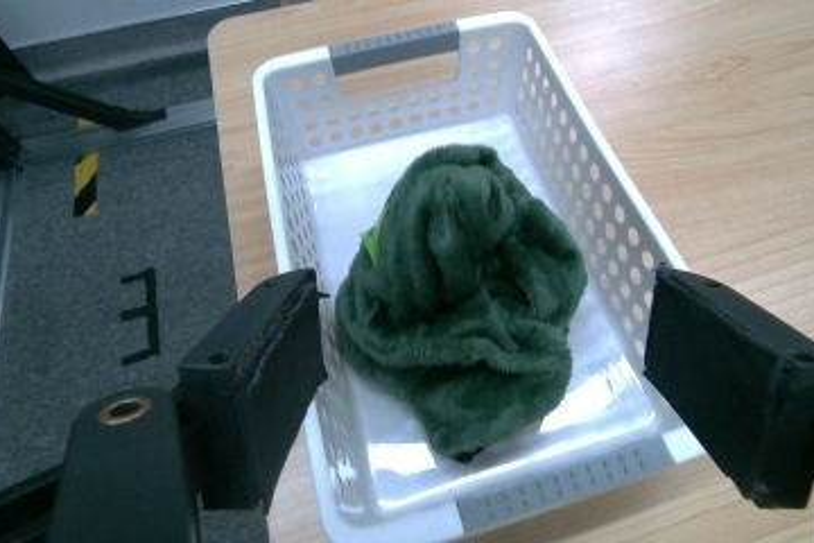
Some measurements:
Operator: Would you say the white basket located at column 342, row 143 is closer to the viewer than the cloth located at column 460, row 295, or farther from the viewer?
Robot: farther
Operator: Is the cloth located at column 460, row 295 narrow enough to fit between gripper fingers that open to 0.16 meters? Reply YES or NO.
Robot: YES
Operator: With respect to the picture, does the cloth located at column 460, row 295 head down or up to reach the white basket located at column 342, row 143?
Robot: up
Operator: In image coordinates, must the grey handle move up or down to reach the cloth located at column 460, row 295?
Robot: down
